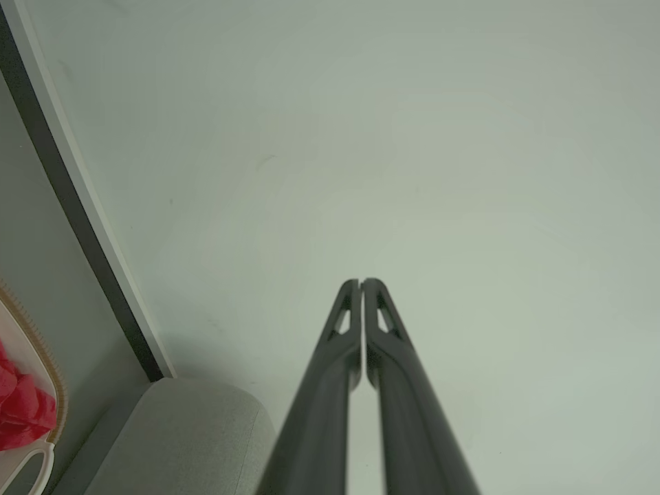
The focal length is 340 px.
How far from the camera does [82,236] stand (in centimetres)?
64.3

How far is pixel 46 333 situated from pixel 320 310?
0.48 m

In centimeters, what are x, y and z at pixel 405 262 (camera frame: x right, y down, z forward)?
(14.5, 2.8, 63.6)

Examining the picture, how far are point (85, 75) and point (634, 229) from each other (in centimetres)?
92.9

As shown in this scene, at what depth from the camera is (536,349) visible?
2.341 feet

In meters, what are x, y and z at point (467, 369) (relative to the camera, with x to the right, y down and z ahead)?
(0.328, 0.292, 0.767)

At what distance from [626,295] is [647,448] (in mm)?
680

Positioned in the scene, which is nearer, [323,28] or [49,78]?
[323,28]

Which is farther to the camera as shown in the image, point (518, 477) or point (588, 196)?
point (518, 477)

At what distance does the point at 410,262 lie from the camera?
2.082ft

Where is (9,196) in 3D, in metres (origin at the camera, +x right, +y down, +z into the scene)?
(-0.482, -0.076, 0.521)

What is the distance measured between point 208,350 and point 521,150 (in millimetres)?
762

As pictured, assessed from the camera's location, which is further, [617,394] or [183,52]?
[617,394]

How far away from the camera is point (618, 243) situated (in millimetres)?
568

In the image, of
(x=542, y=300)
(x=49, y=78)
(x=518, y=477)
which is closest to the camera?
(x=49, y=78)

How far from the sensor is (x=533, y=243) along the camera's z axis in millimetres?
589

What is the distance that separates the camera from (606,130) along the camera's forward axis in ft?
1.58

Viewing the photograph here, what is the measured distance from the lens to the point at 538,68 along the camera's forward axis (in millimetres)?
454

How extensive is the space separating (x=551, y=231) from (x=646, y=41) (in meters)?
0.30

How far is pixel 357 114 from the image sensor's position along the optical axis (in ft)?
1.67

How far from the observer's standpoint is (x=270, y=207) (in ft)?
1.96

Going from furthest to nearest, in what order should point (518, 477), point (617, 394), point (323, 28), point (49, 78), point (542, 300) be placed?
point (518, 477)
point (617, 394)
point (542, 300)
point (49, 78)
point (323, 28)

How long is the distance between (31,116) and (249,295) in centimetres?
45.2
